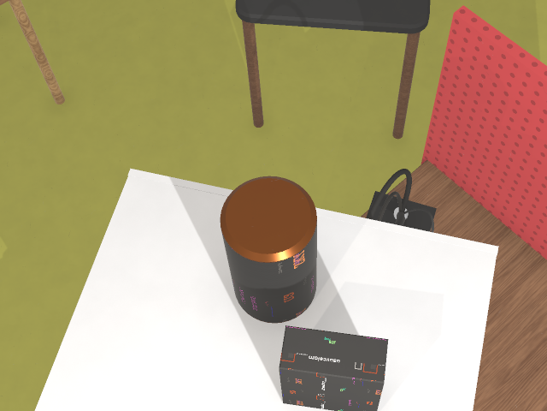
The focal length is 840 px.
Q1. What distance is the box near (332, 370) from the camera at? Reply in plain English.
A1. In this image, the depth of the box near (332, 370) is roughly 548mm.

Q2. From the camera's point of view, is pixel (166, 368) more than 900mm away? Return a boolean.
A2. False

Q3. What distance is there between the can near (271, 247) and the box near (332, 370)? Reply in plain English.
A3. Taking depth into account, the can near (271, 247) and the box near (332, 370) are 89mm apart.

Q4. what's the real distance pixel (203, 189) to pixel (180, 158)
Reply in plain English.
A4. The direct distance between pixel (203, 189) and pixel (180, 158) works out to 1550mm.

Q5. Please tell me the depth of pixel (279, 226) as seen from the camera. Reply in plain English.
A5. From the lens, pixel (279, 226) is about 560mm away.

